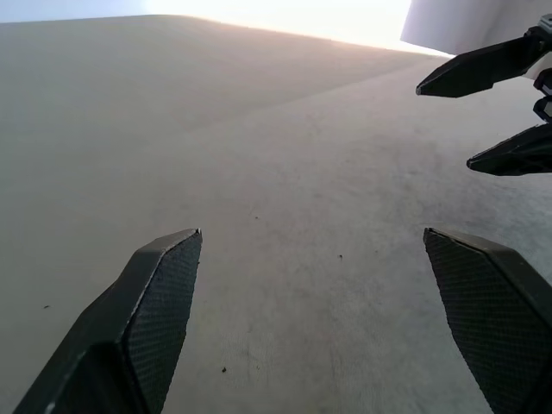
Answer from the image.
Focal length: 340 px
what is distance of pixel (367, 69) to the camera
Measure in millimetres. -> About 480 mm
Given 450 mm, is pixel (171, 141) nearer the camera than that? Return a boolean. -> True
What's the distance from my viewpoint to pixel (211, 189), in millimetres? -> About 218 mm
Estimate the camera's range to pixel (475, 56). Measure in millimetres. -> About 217 mm
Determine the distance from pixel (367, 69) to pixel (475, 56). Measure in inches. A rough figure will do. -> About 11 in
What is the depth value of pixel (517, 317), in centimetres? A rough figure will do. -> About 6 cm
